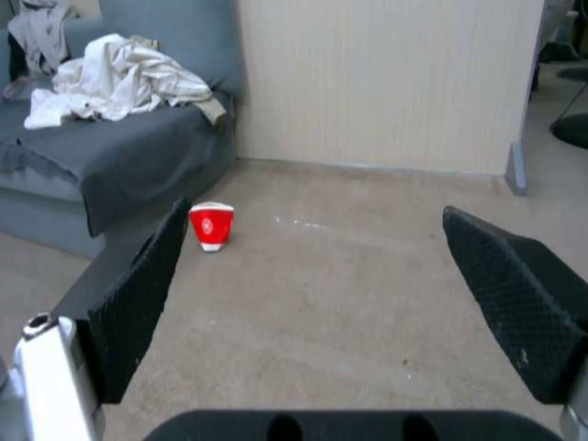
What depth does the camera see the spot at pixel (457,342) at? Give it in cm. 62.2 centimetres or so.
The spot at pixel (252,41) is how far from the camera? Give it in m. Depth: 1.297 metres.
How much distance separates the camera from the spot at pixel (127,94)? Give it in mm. 1113 millimetres.
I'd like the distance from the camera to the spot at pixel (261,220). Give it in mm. Approximately 1071 millimetres.
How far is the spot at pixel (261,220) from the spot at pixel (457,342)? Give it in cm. Estimated: 66.9 centimetres.
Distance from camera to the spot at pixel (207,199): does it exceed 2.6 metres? no
